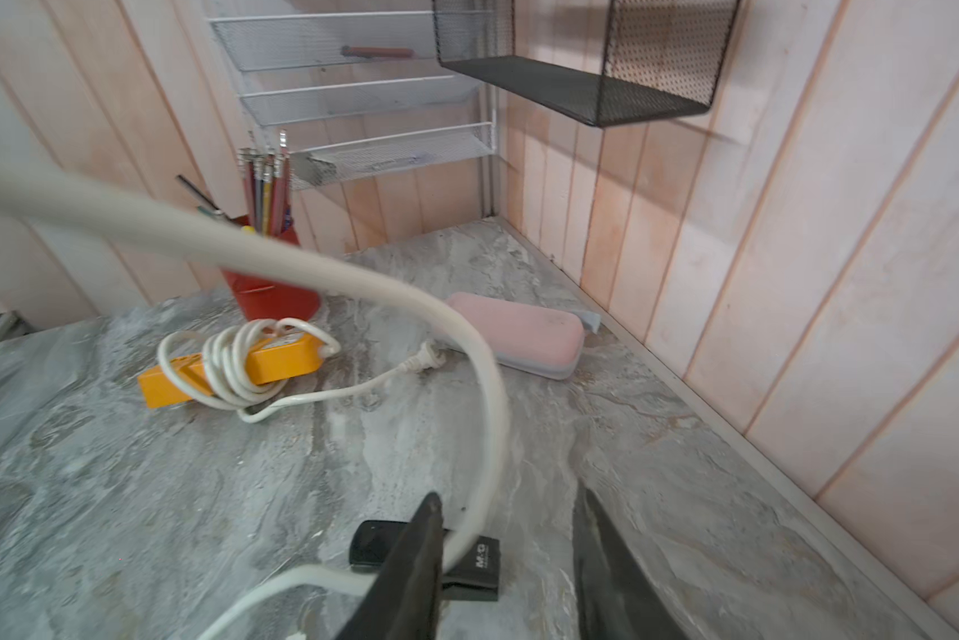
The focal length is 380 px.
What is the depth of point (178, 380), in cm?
34.0
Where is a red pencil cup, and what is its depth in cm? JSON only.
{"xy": [265, 298], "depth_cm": 45.2}
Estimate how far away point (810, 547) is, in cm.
28.3
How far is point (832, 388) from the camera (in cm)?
30.3
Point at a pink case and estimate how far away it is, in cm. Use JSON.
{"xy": [535, 338], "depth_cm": 41.0}
